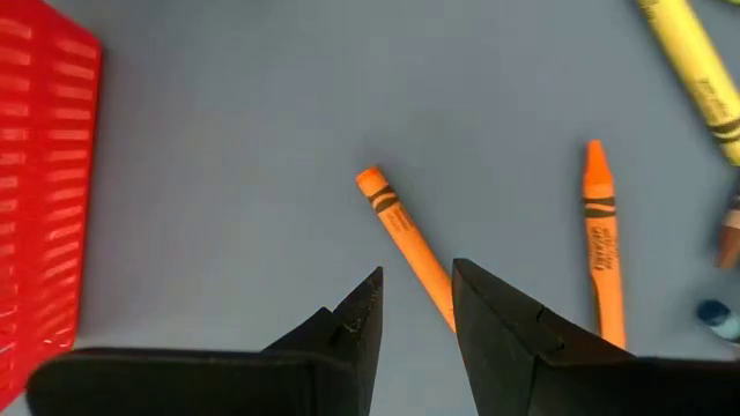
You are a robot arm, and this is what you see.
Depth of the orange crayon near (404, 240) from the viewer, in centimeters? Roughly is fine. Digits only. 13
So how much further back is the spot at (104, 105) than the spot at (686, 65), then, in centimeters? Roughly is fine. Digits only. 3
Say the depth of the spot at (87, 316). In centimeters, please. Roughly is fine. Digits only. 16
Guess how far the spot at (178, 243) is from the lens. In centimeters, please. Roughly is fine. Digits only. 15
